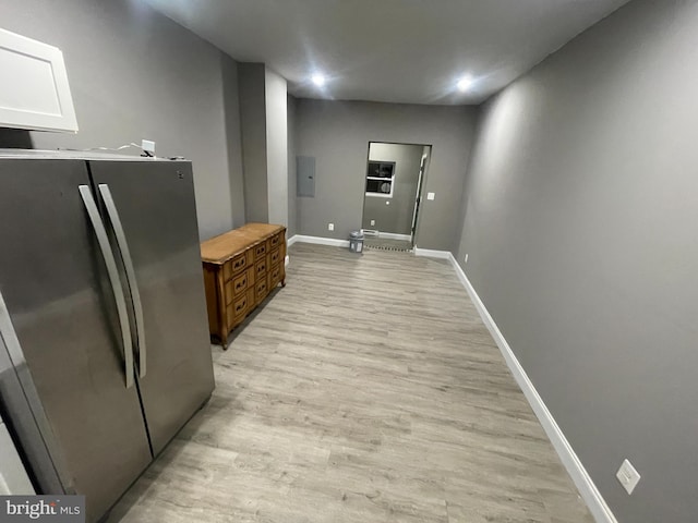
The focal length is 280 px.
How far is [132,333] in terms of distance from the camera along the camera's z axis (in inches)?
49.6

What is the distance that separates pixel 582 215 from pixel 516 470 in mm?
1631

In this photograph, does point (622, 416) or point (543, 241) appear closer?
point (622, 416)

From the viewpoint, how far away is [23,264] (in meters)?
0.87

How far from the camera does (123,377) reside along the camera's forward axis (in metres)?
1.26

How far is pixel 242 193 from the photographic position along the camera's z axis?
3611 mm

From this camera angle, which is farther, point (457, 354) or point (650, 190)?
point (457, 354)

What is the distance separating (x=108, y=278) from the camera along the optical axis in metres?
1.12

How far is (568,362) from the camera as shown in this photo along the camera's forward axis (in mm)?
1794

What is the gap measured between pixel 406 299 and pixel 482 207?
1661 millimetres

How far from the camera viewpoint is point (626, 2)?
5.32 ft

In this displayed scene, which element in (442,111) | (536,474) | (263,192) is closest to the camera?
(536,474)

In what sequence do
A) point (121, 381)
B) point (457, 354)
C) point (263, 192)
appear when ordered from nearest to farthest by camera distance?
point (121, 381), point (457, 354), point (263, 192)

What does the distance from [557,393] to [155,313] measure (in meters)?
2.48

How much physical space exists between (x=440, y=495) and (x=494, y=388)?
1.06 meters

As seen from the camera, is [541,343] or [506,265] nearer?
[541,343]

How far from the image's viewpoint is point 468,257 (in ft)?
13.9

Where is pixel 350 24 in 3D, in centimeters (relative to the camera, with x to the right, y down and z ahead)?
(1, -183, 216)

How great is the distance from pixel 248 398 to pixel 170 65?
8.95 feet

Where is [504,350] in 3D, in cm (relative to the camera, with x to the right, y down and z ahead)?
(148, 85, 266)

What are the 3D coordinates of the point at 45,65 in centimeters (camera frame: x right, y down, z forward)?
(-133, -86, 123)

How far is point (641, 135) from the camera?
1.45 meters

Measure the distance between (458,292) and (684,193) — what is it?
2923 millimetres
